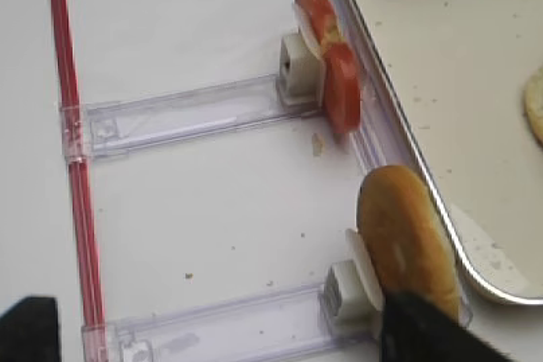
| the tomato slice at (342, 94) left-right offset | right by 0.066 metres |
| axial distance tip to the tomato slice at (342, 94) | 0.230 metres |
